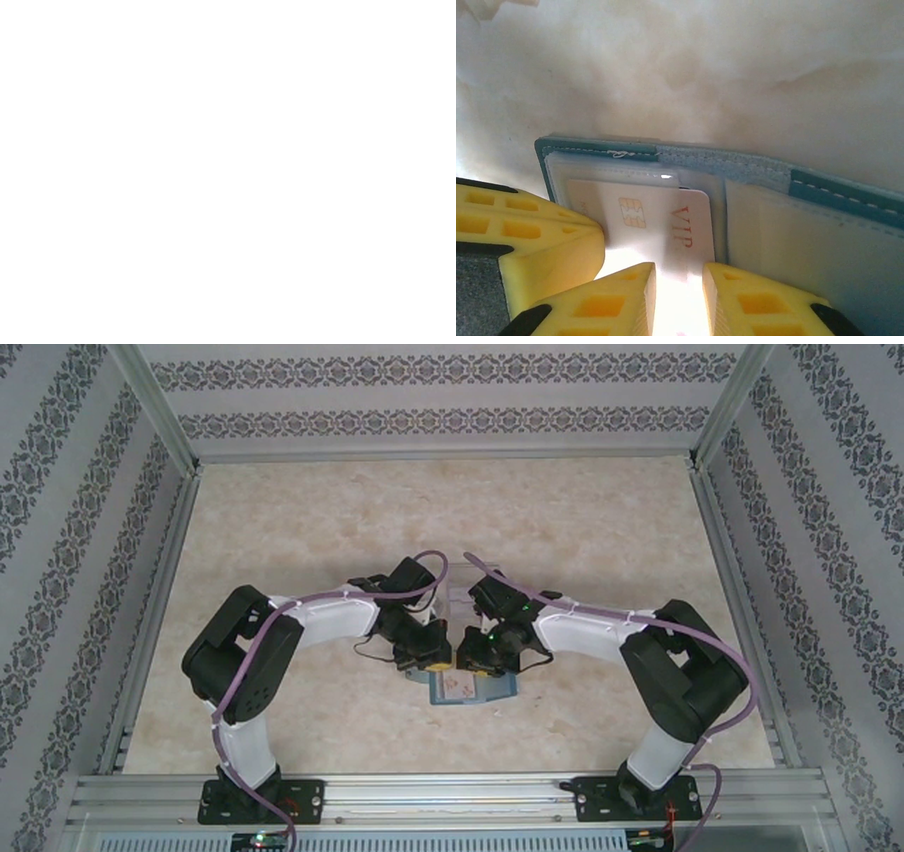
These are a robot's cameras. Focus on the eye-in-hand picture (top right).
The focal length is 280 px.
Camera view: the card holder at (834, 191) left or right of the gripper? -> right
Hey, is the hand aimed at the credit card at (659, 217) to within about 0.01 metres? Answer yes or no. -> no
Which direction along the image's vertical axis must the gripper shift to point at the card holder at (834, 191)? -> up
